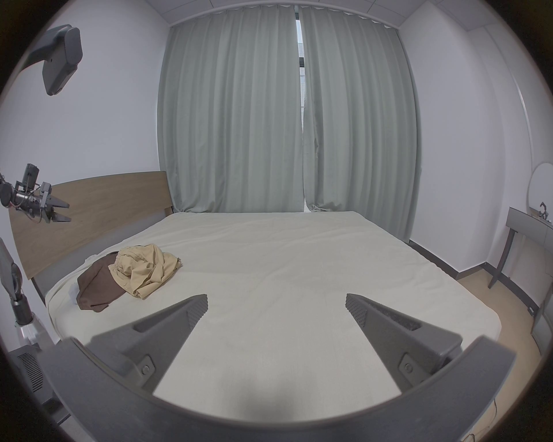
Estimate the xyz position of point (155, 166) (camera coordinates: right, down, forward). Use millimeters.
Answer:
(-1272, -575, 1255)

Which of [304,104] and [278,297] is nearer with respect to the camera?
[278,297]

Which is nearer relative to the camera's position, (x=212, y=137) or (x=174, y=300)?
(x=174, y=300)

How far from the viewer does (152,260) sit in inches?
19.72

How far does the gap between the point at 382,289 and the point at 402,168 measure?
4.842 feet

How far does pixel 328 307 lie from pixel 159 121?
6.757 ft

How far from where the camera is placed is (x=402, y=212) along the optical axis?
1372mm

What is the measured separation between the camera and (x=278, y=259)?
657 millimetres

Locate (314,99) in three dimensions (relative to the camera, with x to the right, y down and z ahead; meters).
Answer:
(0.357, -1.121, 1.119)

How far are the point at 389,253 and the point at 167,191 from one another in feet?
6.40

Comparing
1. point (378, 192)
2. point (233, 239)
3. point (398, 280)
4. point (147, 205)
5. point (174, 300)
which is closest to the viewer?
point (174, 300)

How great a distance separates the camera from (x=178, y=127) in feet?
3.88

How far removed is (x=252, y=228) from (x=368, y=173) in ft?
4.08

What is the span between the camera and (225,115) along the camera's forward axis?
120.2 centimetres

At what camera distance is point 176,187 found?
1.42 meters

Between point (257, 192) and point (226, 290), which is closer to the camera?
point (226, 290)

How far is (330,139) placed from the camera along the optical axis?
1209 mm

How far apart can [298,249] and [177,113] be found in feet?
5.59

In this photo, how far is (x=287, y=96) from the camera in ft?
3.71

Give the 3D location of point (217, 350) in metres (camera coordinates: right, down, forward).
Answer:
(-0.137, 0.303, 0.266)

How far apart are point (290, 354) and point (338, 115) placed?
162.1 cm

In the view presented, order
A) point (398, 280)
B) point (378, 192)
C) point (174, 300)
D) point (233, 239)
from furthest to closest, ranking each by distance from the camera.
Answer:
point (378, 192) > point (233, 239) > point (398, 280) > point (174, 300)

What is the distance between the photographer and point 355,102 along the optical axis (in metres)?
1.09
